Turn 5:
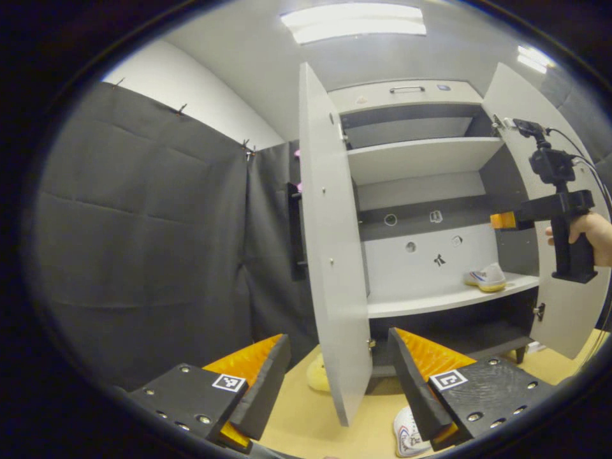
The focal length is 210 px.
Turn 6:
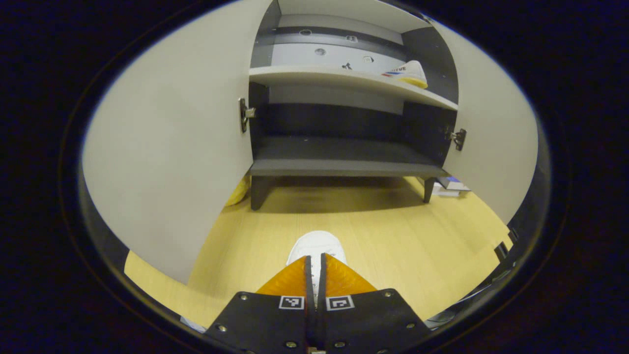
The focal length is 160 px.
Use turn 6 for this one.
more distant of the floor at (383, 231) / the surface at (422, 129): surface at (422, 129)
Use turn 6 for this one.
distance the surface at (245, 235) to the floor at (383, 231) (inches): 10.6
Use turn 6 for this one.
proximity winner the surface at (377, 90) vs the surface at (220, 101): surface at (220, 101)
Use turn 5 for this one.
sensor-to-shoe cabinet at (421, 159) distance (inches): 20.0
